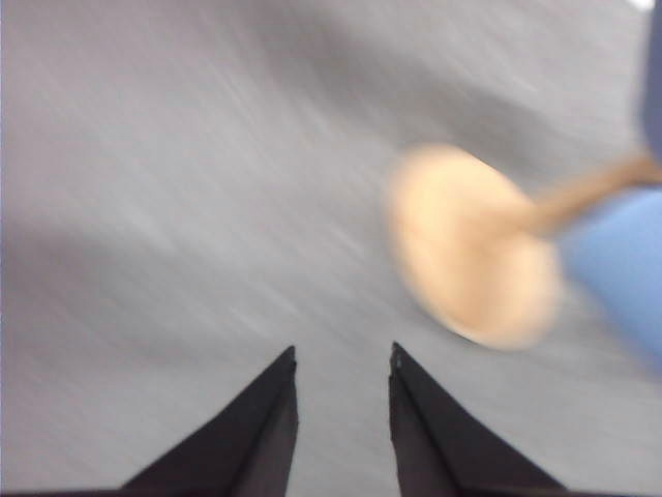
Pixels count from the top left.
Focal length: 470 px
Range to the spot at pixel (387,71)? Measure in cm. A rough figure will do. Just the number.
39
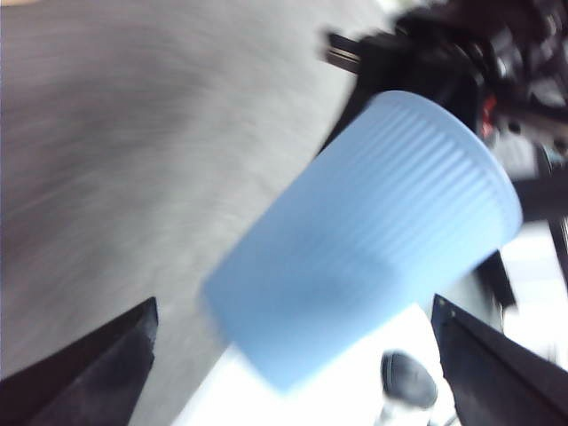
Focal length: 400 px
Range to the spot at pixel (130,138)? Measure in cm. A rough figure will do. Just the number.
26
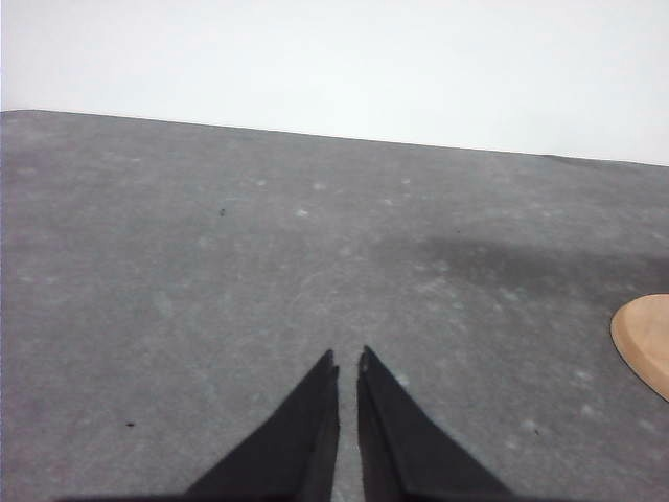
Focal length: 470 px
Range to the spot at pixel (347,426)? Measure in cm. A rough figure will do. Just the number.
26
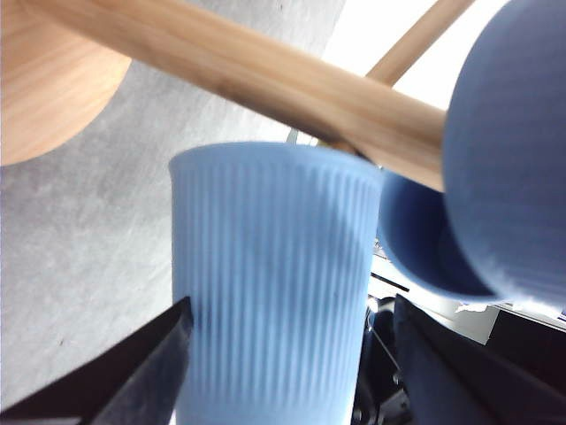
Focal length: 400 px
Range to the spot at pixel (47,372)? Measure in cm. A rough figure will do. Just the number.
29
